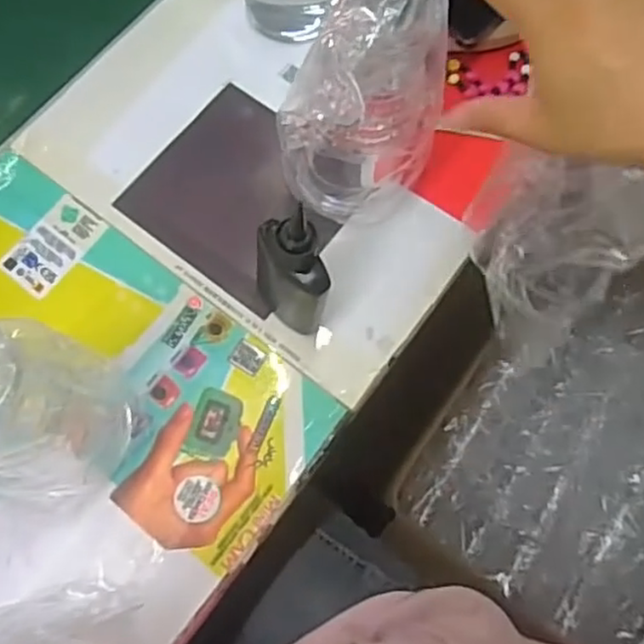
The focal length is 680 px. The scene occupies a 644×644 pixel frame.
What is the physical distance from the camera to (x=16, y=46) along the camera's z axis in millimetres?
775

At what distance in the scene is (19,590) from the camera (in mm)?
422

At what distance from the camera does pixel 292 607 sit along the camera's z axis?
0.563 m

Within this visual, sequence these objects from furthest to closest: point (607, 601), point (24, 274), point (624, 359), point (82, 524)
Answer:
point (624, 359)
point (607, 601)
point (24, 274)
point (82, 524)

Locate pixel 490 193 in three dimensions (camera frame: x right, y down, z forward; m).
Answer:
(0.127, -0.102, 0.533)

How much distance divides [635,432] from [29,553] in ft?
2.641

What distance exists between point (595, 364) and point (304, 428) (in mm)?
689

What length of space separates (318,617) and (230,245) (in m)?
0.300

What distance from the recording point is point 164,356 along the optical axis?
466 millimetres

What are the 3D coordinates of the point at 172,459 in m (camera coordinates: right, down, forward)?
(-0.101, 0.089, 0.450)

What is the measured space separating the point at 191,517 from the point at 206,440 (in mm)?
49

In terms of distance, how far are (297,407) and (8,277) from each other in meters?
0.229

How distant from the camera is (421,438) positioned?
2.902 feet

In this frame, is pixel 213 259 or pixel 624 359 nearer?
pixel 213 259

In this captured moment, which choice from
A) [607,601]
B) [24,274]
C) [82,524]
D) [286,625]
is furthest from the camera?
[607,601]

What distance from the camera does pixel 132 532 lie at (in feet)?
1.430

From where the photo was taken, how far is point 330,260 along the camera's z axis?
1.611 feet

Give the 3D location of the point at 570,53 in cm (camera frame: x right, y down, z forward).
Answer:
(10.3, -11.4, 28.7)

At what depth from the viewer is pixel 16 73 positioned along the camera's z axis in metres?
0.791

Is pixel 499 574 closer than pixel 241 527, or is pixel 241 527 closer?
pixel 241 527

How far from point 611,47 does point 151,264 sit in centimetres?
32.6

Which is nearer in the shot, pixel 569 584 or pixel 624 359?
pixel 569 584

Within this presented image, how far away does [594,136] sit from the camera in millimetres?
302
